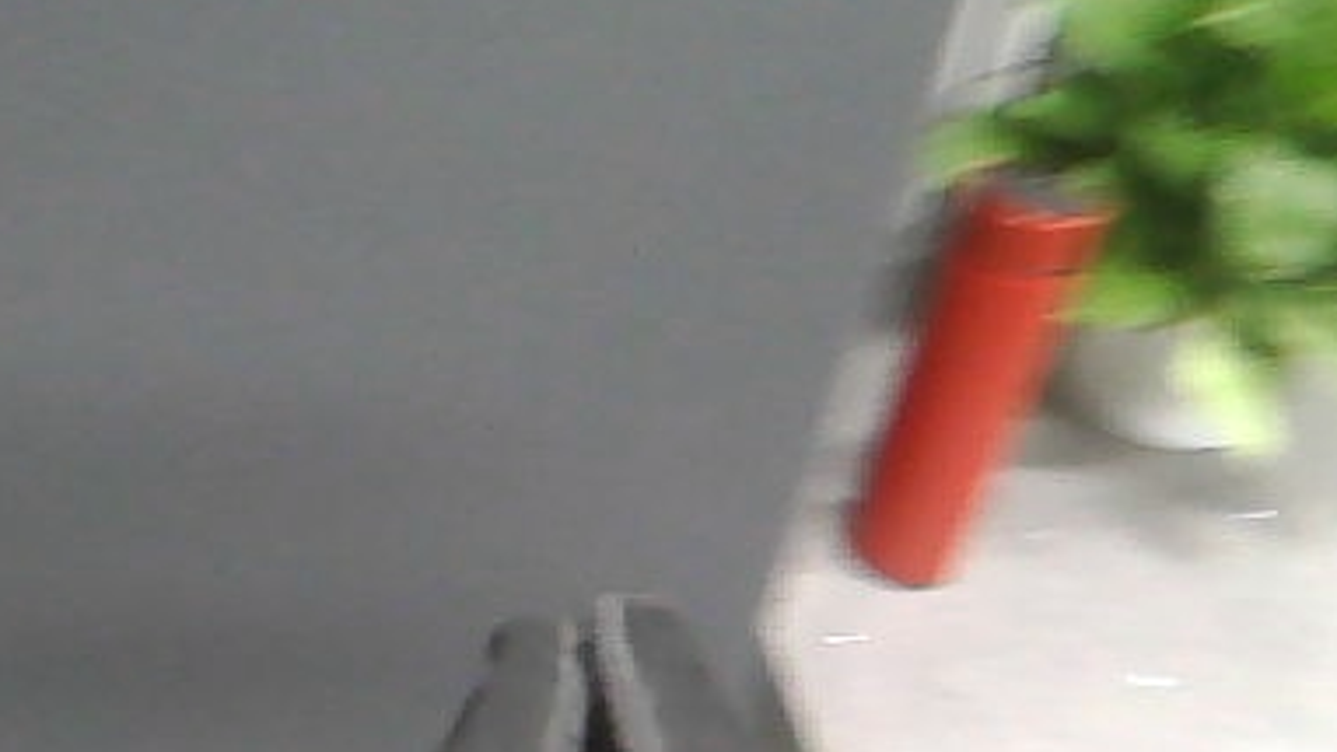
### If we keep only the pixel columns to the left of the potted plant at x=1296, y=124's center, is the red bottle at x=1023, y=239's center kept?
Yes.

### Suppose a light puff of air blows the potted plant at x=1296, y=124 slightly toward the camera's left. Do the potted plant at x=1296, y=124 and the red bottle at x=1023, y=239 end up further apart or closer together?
Closer together.

